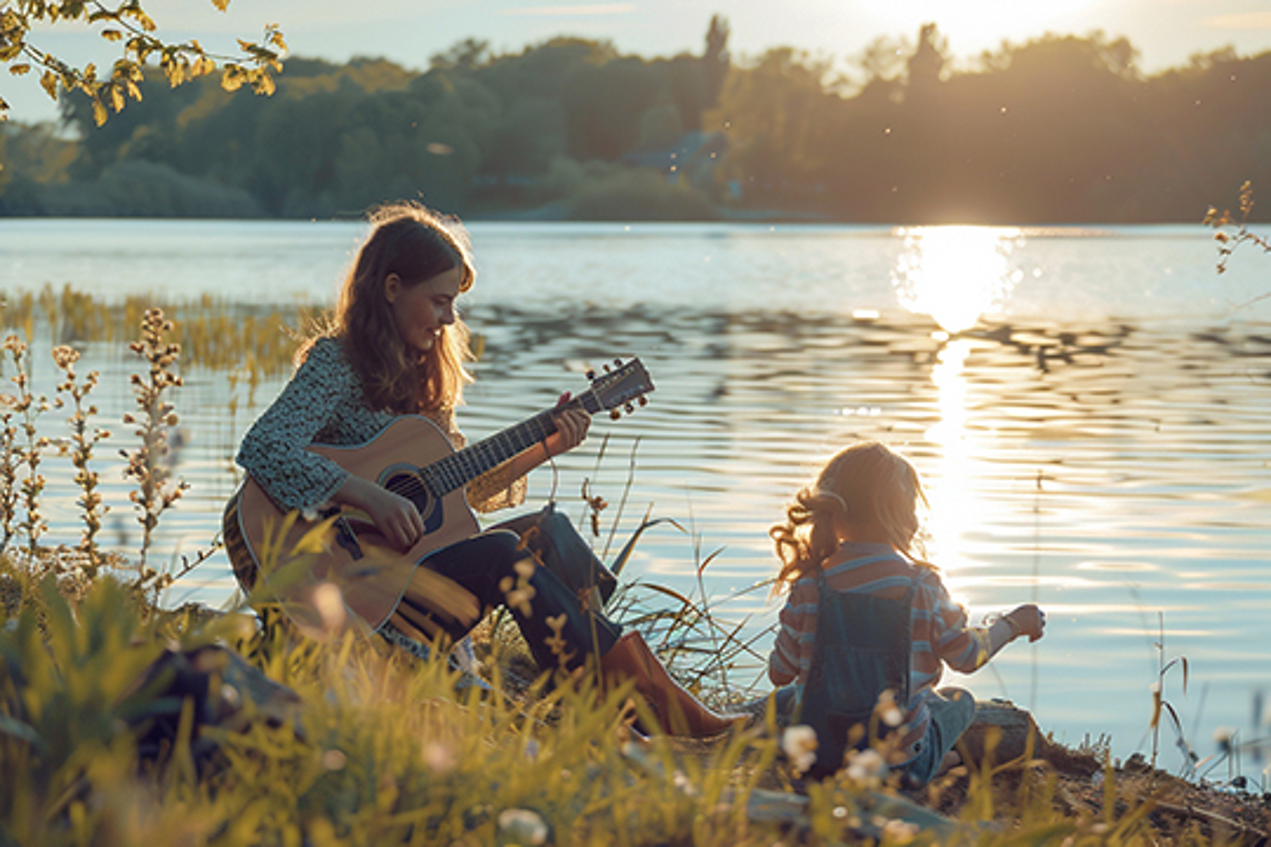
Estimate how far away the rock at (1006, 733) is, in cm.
480.5
